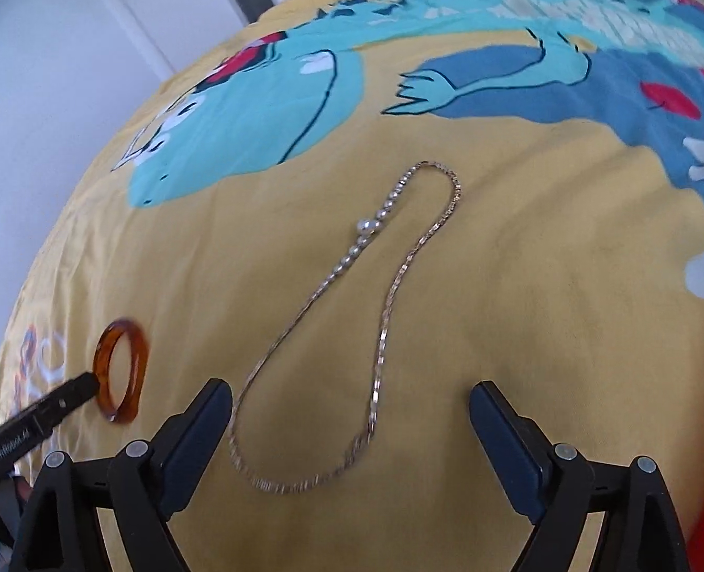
pixel (391, 33) distance from lens (centimetres):
28.7
pixel (338, 372) depth (centimetres):
13.0
pixel (456, 303)/pixel (172, 278) closer to camera:
pixel (456, 303)
pixel (242, 195) depth (centimetres):
20.8
distance between pixel (456, 303) and pixel (172, 278) (centimetres):
17.7
